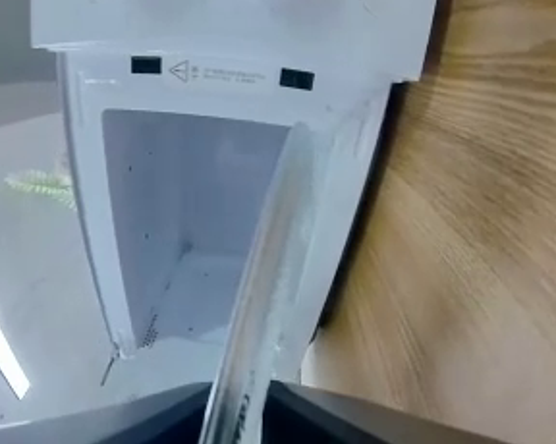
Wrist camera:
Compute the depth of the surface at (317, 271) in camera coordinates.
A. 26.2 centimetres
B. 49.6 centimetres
A
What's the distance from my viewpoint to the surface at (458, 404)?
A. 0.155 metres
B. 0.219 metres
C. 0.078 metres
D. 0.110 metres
D
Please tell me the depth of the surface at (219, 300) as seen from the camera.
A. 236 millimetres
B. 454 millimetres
B
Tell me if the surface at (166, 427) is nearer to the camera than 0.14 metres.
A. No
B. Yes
B
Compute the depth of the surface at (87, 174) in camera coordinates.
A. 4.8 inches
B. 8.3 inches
B
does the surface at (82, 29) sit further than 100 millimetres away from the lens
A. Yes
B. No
A
